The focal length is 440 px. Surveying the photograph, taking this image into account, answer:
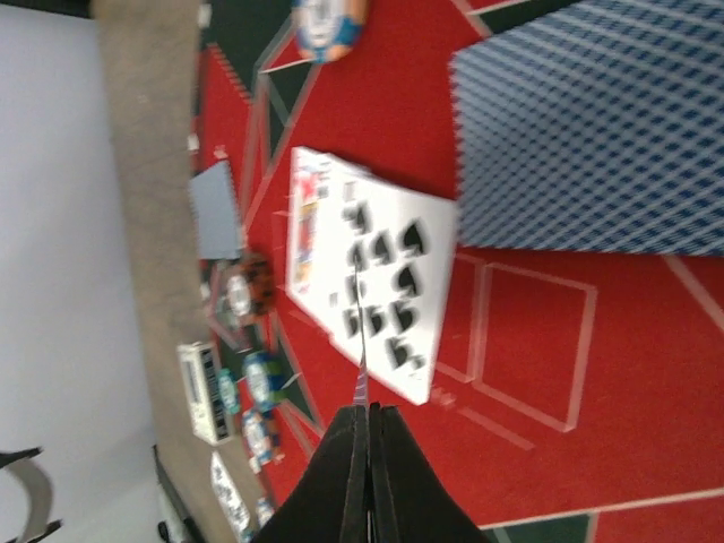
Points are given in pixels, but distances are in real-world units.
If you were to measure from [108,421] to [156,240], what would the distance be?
415 millimetres

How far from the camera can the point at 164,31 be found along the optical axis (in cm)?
37.8

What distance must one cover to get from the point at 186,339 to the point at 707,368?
464mm

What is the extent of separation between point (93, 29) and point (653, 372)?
828 mm

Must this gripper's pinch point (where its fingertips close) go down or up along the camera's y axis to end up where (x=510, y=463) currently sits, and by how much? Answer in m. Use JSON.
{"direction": "down", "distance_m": 0.032}

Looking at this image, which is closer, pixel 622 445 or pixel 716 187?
pixel 716 187

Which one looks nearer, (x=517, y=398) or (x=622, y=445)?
(x=622, y=445)

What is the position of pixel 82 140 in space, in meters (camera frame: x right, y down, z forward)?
(-0.427, -0.200, 0.671)

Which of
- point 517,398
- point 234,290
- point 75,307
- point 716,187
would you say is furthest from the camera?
point 75,307

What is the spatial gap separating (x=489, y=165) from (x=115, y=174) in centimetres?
72.3

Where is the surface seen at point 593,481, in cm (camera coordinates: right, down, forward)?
(6.8, 6.1, 12.8)

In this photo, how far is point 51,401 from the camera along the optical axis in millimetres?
686

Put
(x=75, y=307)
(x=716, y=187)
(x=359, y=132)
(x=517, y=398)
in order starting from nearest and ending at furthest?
(x=716, y=187) < (x=517, y=398) < (x=359, y=132) < (x=75, y=307)

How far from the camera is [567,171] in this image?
0.119 meters

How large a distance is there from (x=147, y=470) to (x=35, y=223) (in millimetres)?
465

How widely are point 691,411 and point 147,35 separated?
496 mm

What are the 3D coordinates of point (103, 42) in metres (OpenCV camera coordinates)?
(-0.340, -0.304, 0.579)

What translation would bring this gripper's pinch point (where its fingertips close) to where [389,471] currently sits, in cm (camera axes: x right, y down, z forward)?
(0.3, -0.5, -3.0)

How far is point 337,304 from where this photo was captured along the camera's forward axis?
8.59 inches

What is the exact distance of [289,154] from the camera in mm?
236

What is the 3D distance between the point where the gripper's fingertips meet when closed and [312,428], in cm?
18.3

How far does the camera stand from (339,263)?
21.1cm

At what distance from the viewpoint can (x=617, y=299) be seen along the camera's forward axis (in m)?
0.114

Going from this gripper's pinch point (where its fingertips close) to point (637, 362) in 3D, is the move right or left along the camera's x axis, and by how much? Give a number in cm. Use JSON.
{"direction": "right", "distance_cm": 7.0}

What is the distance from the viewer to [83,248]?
27.12 inches

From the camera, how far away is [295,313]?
260 mm

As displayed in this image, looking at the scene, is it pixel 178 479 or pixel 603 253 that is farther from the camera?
pixel 178 479
